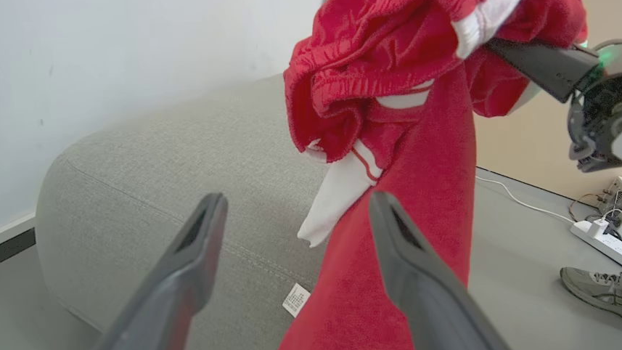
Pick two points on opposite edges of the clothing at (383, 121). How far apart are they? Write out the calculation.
Physical span: about 13.7 cm
Edge pixels: (284, 75), (474, 163)
Span in the image = sqrt((474 - 284)^2 + (163 - 75)^2) = 209 px
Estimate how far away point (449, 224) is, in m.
0.226
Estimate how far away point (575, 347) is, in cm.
79.8
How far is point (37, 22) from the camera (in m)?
0.577
